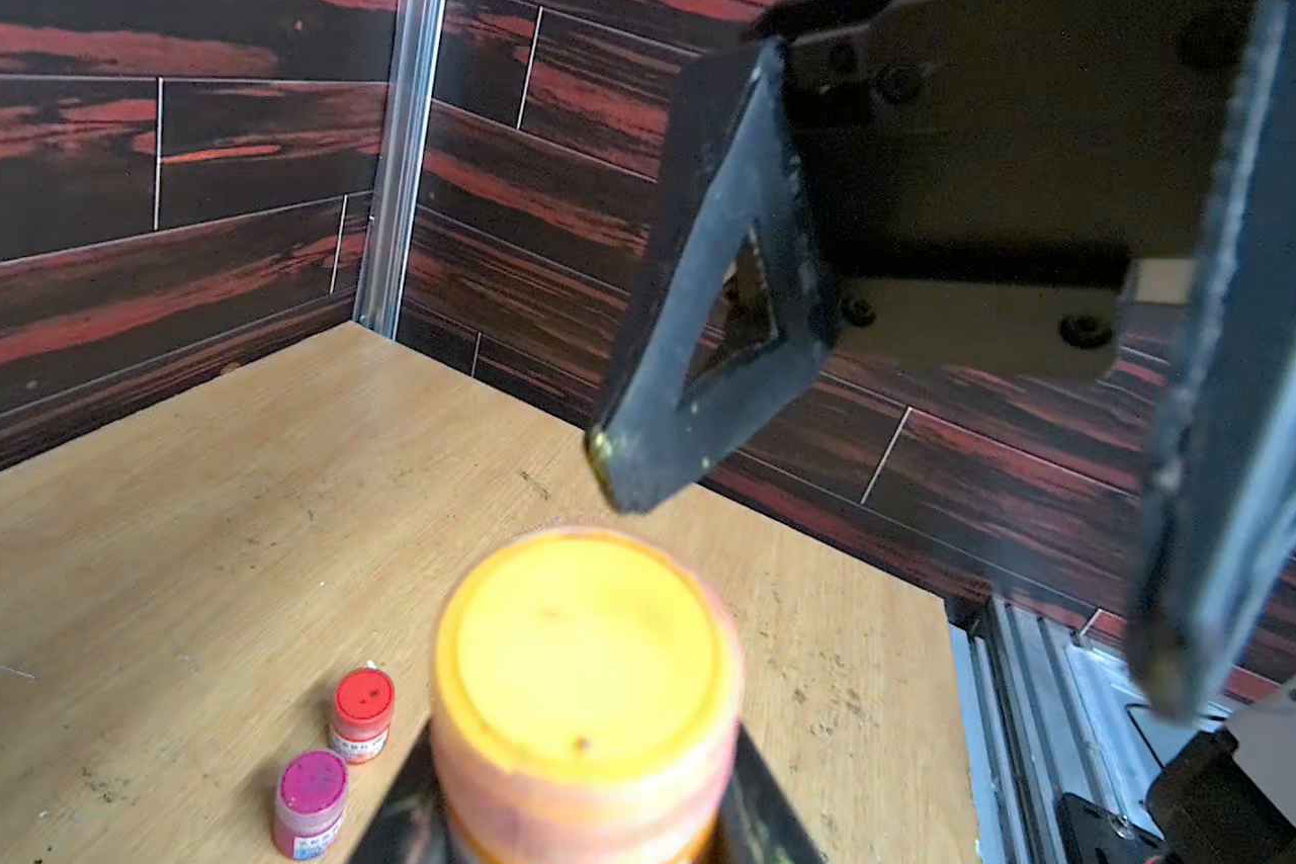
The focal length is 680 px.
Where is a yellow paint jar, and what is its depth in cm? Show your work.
Pixel: (588, 646)
Opposite edges: (432, 739), (735, 739)
Apparent span = 735 - 432 = 303 px
Physical span ≈ 2.9 cm
Distance from the camera = focal length · physical span / apparent span = 680 · 2.9 / 303 = 6.5 cm
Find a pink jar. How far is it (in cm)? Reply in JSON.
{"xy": [312, 794], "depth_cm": 32.1}
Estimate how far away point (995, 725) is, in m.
0.537
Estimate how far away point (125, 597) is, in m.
0.422
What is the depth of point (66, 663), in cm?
37.6
